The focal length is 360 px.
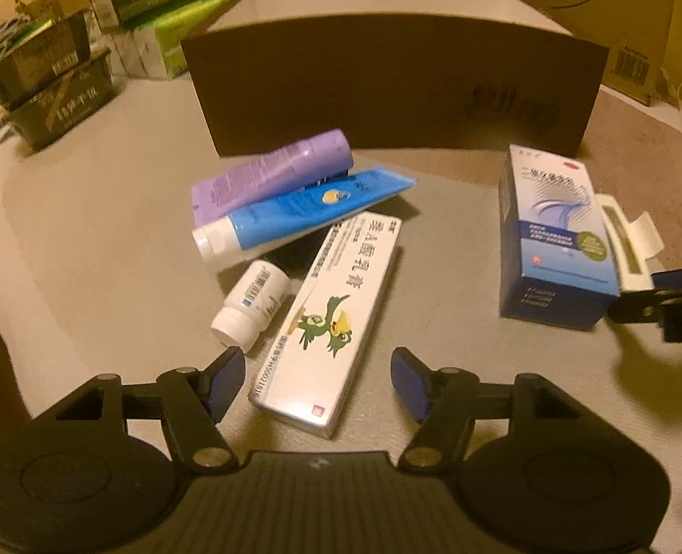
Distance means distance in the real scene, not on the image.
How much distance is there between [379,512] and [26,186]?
514mm

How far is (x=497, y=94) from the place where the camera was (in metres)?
0.238

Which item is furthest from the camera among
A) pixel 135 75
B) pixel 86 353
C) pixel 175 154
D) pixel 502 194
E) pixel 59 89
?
pixel 135 75

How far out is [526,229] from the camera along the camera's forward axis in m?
0.181

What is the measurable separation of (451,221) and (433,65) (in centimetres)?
11.5

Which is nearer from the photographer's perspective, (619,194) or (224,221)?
(224,221)

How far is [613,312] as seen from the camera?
0.168 m

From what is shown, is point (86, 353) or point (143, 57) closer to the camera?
point (86, 353)

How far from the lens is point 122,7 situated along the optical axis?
0.343 m

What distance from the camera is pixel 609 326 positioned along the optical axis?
0.185 meters

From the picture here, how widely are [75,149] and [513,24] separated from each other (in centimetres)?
49.3

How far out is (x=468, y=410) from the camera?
0.261 ft

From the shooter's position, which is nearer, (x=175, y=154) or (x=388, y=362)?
(x=388, y=362)

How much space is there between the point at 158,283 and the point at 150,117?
269 millimetres

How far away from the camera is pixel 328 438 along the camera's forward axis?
0.161 meters

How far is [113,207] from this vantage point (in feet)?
0.902

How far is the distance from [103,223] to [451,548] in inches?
12.86

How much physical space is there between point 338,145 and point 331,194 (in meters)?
0.032

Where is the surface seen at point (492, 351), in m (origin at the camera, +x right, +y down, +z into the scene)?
(0.084, 0.041, 0.186)

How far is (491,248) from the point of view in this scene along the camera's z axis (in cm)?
22.6

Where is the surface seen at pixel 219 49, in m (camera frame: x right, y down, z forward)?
(-0.085, -0.163, 0.212)

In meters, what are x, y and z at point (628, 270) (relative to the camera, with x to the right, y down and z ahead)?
(0.169, -0.002, 0.162)

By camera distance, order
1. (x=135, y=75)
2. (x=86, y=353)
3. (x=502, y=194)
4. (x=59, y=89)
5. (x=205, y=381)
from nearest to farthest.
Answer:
(x=205, y=381), (x=86, y=353), (x=502, y=194), (x=59, y=89), (x=135, y=75)
